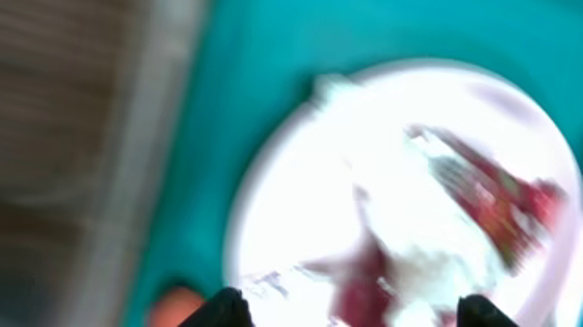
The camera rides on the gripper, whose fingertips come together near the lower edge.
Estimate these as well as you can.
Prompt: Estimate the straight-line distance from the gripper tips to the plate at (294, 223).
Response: Estimated at 159 mm.

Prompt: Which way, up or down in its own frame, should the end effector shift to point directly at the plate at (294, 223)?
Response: The gripper should go down.

